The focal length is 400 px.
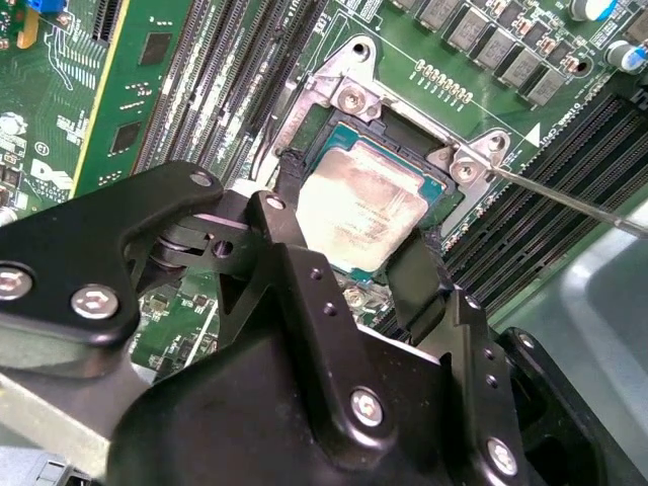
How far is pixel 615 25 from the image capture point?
0.117 metres

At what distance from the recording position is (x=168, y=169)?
9.9 centimetres

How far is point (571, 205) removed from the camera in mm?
146

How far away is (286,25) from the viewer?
4.69 inches

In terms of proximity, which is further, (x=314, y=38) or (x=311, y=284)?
(x=314, y=38)

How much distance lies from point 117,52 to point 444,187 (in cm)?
10.8

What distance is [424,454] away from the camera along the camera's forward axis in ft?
0.225

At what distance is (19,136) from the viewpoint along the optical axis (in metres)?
0.144

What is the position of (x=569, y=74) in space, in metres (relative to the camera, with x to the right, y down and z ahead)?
(0.078, -0.052, 0.125)

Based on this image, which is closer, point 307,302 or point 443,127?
point 307,302

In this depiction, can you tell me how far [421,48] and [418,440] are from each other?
4.25 inches

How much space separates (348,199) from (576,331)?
0.101 metres

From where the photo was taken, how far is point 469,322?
104 mm

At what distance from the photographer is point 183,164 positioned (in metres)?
0.105

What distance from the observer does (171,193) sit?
0.092 m

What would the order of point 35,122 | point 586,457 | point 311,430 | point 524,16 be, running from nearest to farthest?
point 311,430 < point 586,457 < point 524,16 < point 35,122

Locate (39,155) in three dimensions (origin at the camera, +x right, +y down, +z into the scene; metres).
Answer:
(-0.105, -0.032, 0.148)

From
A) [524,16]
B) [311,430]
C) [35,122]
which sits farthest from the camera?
[35,122]

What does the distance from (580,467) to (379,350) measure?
0.047 metres

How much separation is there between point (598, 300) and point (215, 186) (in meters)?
0.145

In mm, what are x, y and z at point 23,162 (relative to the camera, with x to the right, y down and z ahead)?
(-113, -30, 150)

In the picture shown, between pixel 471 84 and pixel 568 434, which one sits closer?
pixel 568 434
